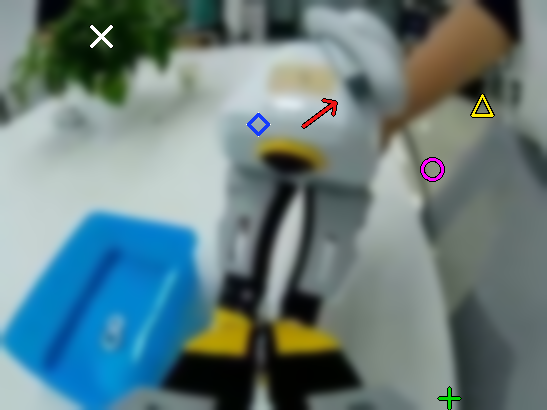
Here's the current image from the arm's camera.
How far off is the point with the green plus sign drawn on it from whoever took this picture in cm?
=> roughly 15.6 cm
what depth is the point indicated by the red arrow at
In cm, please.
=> roughly 9.5 cm
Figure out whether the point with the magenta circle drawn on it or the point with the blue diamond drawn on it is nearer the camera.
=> the point with the blue diamond drawn on it
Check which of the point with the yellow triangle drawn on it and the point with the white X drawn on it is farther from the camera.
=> the point with the yellow triangle drawn on it
